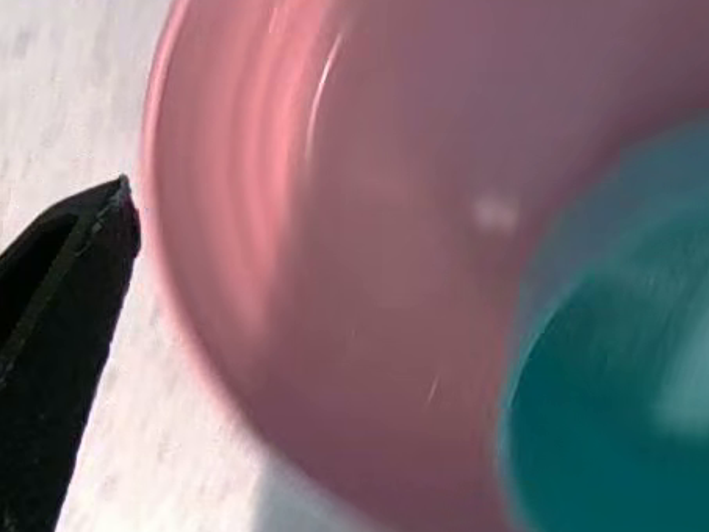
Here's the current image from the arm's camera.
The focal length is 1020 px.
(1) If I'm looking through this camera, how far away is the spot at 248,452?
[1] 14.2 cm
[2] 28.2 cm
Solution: [2]
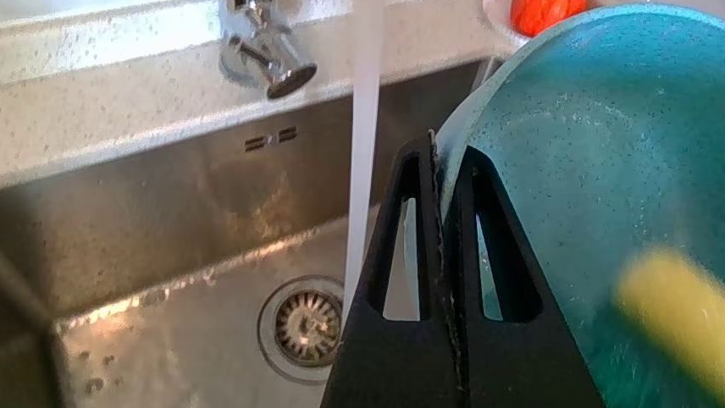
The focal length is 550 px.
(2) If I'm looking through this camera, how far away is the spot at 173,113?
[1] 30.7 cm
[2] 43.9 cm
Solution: [2]
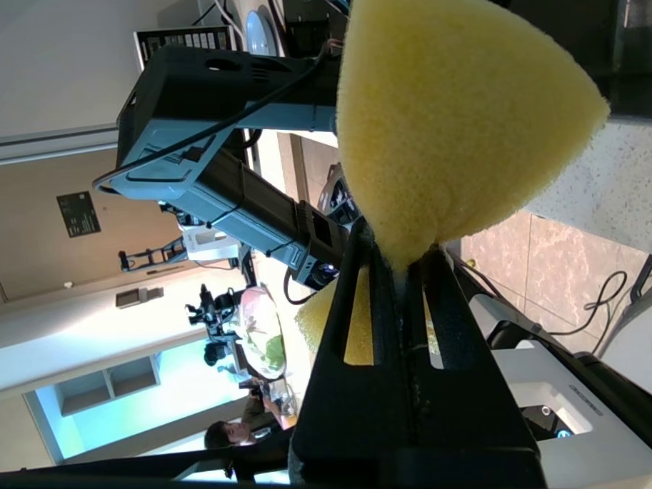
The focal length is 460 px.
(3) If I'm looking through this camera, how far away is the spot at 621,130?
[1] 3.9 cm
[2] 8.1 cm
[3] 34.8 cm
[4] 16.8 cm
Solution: [3]
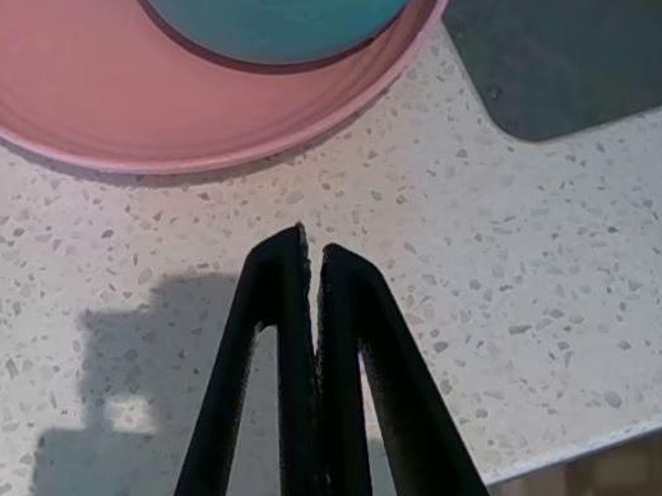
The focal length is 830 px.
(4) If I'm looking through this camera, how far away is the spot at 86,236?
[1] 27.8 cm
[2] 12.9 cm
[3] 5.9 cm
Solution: [1]
